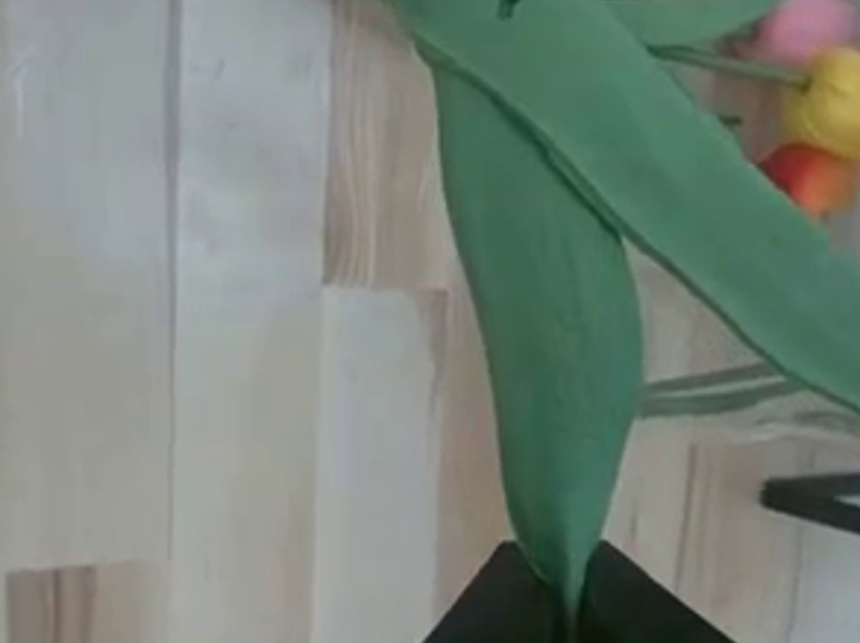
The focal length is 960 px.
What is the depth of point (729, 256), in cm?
9.5
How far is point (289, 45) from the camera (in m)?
0.270
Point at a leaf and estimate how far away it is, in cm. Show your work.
Position in the image: (506, 22)
Edge pixels: (661, 263), (752, 167)
Apparent size = √((752 - 661)² + (263 - 167)²) = 132 px
Physical size ≈ 1.3 cm
Distance = focal length × physical size / apparent size = 960 × 1.3 / 132 = 9.5 cm
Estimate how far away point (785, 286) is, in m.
0.096
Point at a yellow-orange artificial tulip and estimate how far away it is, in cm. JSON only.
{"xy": [846, 110], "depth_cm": 31.9}
